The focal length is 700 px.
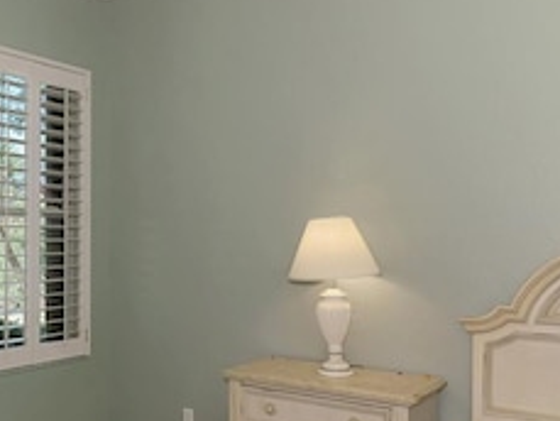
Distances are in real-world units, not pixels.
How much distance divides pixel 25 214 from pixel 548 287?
7.94 ft

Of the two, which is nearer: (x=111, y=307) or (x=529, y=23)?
(x=529, y=23)

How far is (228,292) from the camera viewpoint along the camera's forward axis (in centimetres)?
368

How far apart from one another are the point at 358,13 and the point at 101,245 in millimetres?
1889

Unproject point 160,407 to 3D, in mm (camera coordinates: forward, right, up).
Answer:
(3857, -688, -1114)

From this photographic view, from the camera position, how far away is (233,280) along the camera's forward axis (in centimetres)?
367

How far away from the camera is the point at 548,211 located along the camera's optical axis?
2.94m

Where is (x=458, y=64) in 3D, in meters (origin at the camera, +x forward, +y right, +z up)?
(3.14, 0.70, 0.60)

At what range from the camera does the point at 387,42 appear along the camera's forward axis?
10.8 feet

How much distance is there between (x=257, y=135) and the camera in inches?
142

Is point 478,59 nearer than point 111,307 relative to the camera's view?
Yes

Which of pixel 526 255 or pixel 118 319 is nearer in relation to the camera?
pixel 526 255

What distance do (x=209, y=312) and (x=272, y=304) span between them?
389 millimetres

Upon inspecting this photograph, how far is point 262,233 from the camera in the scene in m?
3.59

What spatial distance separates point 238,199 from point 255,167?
0.62ft

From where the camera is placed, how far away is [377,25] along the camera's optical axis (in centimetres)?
332

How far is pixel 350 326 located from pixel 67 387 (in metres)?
1.61

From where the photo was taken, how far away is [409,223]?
3215 mm

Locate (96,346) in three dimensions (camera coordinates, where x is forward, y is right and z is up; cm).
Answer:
(394, -108, -80)

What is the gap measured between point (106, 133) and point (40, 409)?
1.64 meters

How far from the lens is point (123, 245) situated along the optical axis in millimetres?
4029
